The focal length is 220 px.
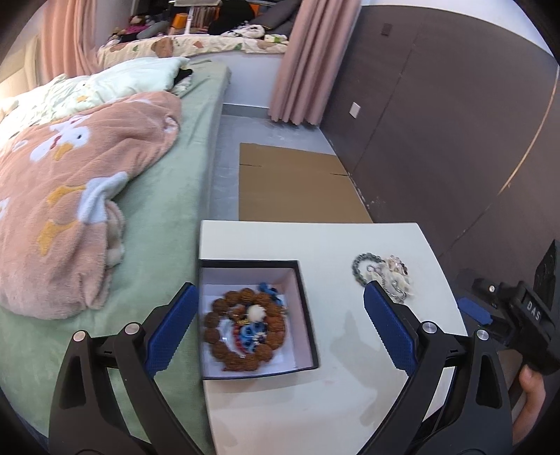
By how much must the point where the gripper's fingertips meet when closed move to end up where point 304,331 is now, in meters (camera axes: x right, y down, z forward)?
(0.025, 0.071, 0.063)

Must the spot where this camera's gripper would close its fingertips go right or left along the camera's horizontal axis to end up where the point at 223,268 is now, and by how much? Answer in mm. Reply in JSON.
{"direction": "left", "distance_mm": 58}

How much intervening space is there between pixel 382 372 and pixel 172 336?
27.2 centimetres

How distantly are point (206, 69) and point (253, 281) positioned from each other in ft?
3.986

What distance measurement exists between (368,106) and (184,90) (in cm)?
100.7

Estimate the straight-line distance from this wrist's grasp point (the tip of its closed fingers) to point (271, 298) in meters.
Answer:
0.117

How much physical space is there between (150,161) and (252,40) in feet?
4.594

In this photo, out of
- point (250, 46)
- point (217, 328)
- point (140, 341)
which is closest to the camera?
point (140, 341)

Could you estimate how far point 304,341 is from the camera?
0.634 feet

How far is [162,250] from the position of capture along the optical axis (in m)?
0.262

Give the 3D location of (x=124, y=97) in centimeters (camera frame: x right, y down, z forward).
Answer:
(-48.4, -39.5, 44.7)

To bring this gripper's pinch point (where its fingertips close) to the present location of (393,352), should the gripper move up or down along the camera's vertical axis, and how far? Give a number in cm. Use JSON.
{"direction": "down", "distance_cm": 2.0}

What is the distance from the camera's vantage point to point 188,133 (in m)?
0.461

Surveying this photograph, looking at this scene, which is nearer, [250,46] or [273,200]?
[273,200]

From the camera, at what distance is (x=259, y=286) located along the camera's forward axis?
0.254 m

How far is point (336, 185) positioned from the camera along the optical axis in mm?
1218

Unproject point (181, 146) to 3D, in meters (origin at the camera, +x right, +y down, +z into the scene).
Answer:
(-0.220, -0.175, 0.425)

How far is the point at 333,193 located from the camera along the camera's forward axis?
1.168m

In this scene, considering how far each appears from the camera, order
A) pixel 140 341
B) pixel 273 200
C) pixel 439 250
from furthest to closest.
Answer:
pixel 273 200 > pixel 439 250 > pixel 140 341

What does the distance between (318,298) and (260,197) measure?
0.801 meters

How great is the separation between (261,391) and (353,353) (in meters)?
0.124

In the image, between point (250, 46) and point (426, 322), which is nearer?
point (426, 322)

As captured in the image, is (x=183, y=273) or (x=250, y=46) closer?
(x=183, y=273)

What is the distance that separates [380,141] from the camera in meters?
1.008

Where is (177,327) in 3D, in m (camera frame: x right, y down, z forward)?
(-0.045, 0.045, 0.080)

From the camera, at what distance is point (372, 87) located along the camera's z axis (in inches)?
39.80

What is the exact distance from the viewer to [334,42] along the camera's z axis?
106.7 centimetres
